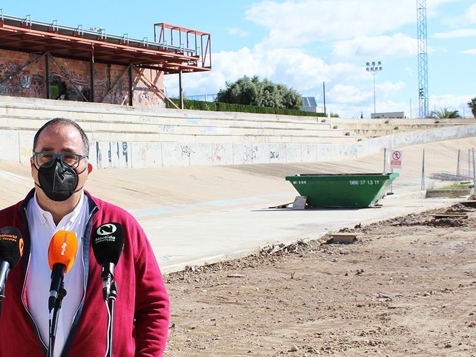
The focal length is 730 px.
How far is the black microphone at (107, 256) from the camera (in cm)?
269.7
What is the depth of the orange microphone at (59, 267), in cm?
257.0
